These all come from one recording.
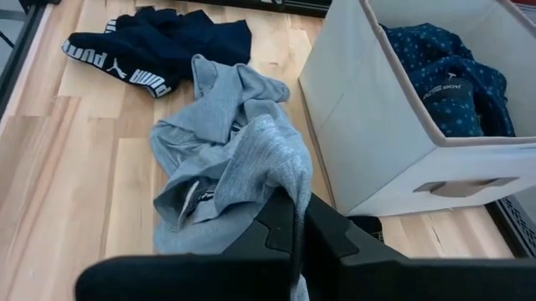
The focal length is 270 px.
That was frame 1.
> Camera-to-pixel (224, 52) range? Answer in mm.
Depth: 472 mm.
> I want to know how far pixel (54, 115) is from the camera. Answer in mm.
Close to 370 mm.
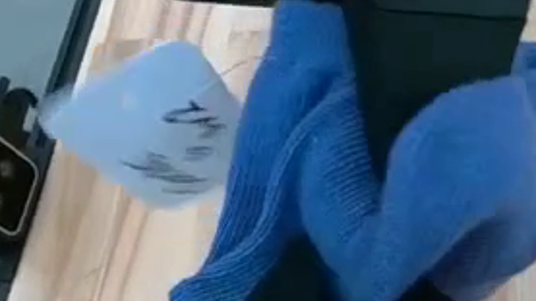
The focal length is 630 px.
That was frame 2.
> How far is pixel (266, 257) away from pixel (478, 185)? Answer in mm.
Straight line: 37 mm.
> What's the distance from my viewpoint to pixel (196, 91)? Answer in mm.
137 mm, roughly.
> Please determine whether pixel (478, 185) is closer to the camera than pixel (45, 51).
yep
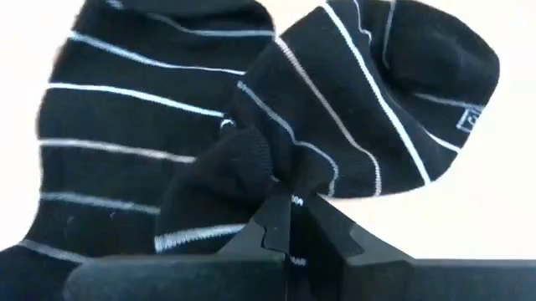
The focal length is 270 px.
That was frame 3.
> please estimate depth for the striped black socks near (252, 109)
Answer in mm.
Close to 108 mm.
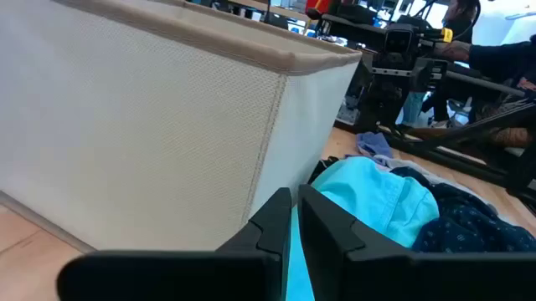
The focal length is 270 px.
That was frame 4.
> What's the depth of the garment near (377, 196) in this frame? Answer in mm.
The garment near (377, 196) sits about 262 mm away.
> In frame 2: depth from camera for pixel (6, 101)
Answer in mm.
346 mm or so.
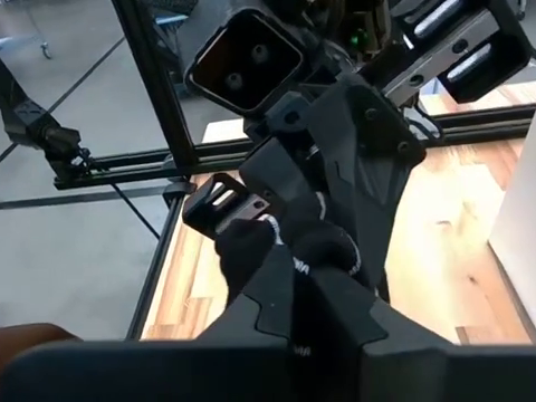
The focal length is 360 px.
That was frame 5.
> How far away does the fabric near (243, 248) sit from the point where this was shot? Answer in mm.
The camera is 119 mm from the fabric near (243, 248).
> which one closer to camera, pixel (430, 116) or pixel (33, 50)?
That would be pixel (430, 116).
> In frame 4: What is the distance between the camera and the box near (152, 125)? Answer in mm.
The depth is 160 mm.
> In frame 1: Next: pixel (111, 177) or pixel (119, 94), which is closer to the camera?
Pixel (111, 177), by the look of it.
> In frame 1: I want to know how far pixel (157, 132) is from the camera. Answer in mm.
376 mm, roughly.
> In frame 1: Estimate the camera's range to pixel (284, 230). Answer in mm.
70 mm, roughly.
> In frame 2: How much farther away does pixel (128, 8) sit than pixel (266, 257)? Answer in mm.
Estimated 306 mm.
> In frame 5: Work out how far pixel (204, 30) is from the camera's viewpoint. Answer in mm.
Maybe 160 mm.
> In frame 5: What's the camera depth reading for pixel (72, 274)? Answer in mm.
Somewhere near 1580 mm.
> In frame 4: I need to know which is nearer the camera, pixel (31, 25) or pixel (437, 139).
Pixel (31, 25), it seems.
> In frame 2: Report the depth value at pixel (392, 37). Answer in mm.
It's 95 mm away.
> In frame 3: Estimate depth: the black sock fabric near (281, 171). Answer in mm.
Depth: 106 mm.
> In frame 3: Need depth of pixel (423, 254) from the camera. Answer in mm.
About 112 mm from the camera.
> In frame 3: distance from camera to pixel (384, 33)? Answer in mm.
Close to 119 mm.
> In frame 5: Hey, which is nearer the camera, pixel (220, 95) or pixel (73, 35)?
Pixel (220, 95) is the nearer one.
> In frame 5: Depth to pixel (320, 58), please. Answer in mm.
Around 169 mm.
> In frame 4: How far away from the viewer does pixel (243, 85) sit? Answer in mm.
The depth is 134 mm.
